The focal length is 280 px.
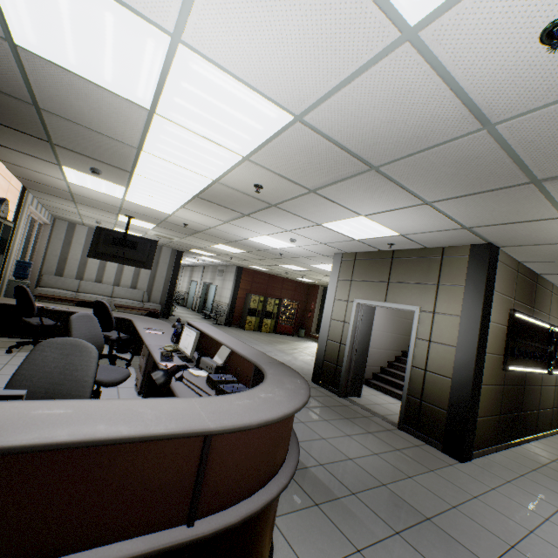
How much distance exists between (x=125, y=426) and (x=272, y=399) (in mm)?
807

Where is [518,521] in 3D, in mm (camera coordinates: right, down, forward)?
(2505, 2541, 2920)

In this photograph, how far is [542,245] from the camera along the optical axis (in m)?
4.00

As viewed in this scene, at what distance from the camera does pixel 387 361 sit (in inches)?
322

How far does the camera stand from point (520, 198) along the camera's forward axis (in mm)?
2873

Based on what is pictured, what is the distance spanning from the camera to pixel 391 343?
27.1 feet

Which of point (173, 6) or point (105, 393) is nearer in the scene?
point (173, 6)

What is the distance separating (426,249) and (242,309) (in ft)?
37.2

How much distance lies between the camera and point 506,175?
2539mm

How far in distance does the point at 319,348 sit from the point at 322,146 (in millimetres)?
5256

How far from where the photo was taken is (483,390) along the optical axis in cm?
439

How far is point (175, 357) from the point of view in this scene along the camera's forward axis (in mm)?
3762

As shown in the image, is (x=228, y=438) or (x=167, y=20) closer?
(x=228, y=438)

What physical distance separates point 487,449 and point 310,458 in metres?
3.27

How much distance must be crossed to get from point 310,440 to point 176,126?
13.6ft

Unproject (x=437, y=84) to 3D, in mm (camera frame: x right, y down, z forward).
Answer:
(991, -1221, 1748)

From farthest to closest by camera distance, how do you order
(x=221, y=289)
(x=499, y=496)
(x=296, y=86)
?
(x=221, y=289)
(x=499, y=496)
(x=296, y=86)

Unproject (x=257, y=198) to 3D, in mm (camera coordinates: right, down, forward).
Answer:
(-336, -1270, 4395)

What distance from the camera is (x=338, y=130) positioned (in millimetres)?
2369

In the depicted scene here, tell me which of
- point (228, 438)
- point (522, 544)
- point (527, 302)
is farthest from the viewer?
point (527, 302)

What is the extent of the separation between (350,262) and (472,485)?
4.44 m

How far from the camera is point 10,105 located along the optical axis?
3012 mm

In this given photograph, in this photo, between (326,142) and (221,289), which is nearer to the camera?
(326,142)
